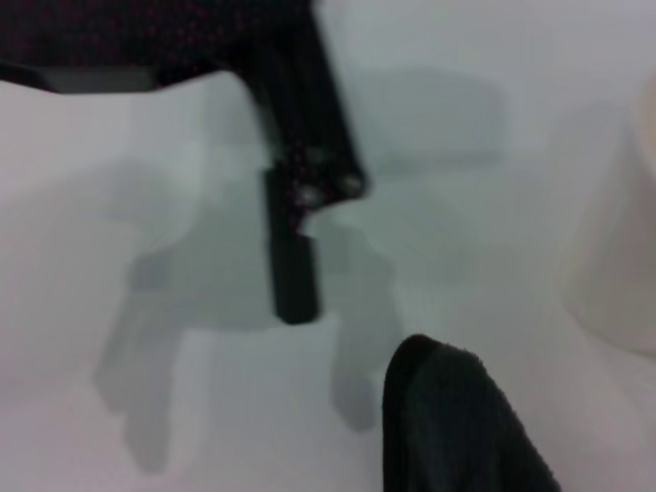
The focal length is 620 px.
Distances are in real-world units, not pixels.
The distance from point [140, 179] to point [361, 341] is 0.112 m.
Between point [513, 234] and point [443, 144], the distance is 0.050 m.
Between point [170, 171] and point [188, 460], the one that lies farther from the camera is point [170, 171].
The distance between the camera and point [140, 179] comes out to 0.254 m.
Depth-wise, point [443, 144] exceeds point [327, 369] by 0.049 m.
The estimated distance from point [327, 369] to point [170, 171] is 0.106 m.
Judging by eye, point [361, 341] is 0.229 m from the camera.
